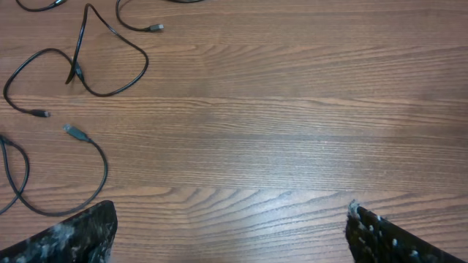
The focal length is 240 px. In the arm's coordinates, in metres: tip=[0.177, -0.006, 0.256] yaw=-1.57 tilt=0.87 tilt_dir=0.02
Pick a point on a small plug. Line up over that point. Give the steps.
Small plug: pixel (72, 131)
Spot straight below the gripper: (236, 230)
Error right in the picture ≈ -0.281 m
Error up in the picture ≈ 0.153 m
Picture right, in the arm's axes = (cos(yaw), sin(yaw)) = (cos(-1.57), sin(-1.57)) = (0.001, -1.000)
Picture up, in the arm's axes = (-sin(yaw), cos(yaw)) = (1.000, 0.001)
Move = error right × picture right + error up × picture up = -0.281 × (0.001, -1.000) + 0.153 × (1.000, 0.001) = (0.153, 0.281) m
Target = tip + move = (0.177, -0.006) + (0.153, 0.281) = (0.330, 0.275) m
Distance to move = √(0.153² + 0.281²) = 0.320 m
Already lined up (within 0.02 m)? 0.320 ≥ 0.02, so no
